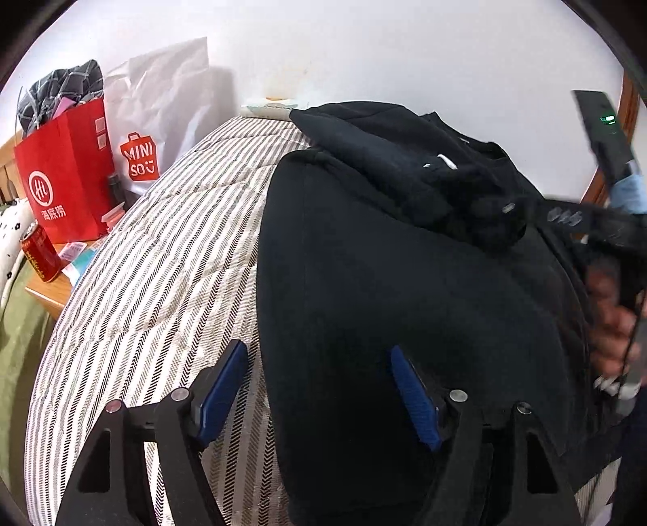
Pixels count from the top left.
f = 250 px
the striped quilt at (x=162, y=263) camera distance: 0.15 meters
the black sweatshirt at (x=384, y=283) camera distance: 0.15 meters
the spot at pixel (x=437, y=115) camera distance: 0.36 meters
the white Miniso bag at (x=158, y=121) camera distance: 0.28 meters
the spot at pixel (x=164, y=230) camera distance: 0.16 meters
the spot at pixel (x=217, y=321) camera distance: 0.13 meters
